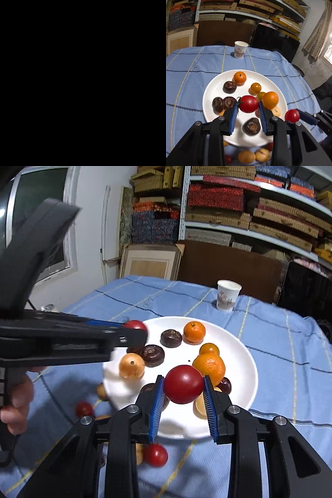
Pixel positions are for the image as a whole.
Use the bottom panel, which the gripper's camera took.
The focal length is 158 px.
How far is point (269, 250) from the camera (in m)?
0.990
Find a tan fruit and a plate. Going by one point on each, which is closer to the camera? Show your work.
Tan fruit: pixel (131, 366), depth ≈ 23.0 cm
Plate: pixel (244, 368), depth ≈ 26.1 cm
Depths: 23.0 < 26.1
Answer: tan fruit
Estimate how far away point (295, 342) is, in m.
0.375
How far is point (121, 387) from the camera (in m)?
0.222
